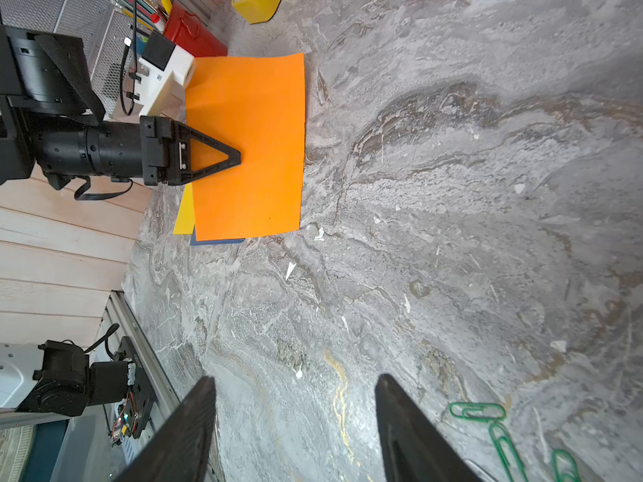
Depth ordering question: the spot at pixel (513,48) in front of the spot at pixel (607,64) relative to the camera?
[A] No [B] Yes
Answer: A
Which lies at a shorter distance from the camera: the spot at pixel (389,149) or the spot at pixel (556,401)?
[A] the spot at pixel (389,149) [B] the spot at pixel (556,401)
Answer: B
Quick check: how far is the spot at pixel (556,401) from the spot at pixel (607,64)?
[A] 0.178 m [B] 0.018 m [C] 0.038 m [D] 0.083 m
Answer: A
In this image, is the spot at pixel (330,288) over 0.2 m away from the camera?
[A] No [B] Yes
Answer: B
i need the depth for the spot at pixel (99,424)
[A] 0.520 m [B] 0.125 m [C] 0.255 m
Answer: A
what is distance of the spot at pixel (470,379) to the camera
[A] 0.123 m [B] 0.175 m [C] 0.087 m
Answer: B
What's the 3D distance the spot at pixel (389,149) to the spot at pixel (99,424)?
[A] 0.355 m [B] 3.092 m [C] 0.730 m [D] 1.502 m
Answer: C
